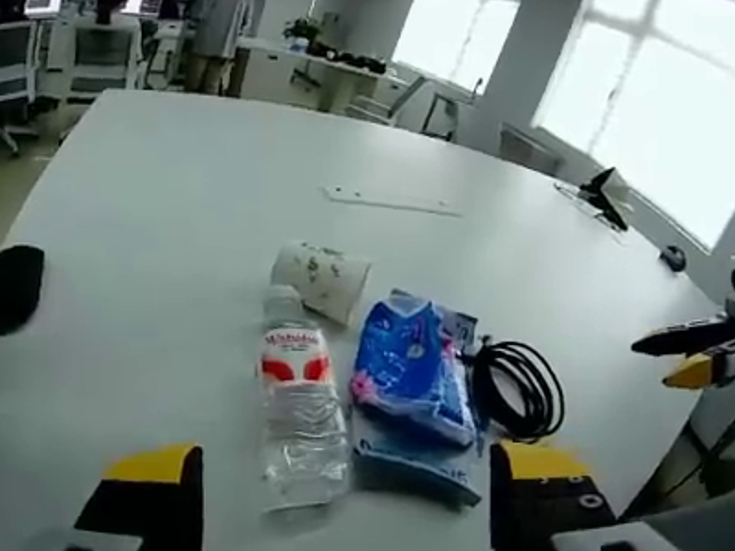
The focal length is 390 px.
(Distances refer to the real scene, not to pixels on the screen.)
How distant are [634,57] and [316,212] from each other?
2.969 metres

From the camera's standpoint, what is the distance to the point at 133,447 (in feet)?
0.667

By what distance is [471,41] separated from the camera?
347.7 centimetres

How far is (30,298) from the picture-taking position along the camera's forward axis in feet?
0.769

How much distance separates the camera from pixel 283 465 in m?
0.229

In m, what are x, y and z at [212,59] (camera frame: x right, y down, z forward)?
(-1.098, -1.564, 2.325)

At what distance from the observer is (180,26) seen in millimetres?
2414

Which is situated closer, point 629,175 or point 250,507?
point 250,507

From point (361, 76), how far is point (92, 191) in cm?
344.0

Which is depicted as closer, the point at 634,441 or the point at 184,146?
the point at 634,441

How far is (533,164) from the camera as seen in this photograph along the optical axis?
2.479 meters

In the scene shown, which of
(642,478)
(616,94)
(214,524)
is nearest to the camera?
(214,524)

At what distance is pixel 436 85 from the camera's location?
3.718 meters

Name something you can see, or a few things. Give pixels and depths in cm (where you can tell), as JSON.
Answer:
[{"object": "water bottle", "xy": [302, 425]}, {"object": "blue packet", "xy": [410, 392], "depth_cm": 29.3}]

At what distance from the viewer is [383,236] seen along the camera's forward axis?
21.90 inches

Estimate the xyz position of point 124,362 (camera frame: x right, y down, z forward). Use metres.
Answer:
(-0.186, 0.067, 0.250)

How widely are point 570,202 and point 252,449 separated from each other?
1491 mm

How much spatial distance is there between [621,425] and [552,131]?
2.984 metres
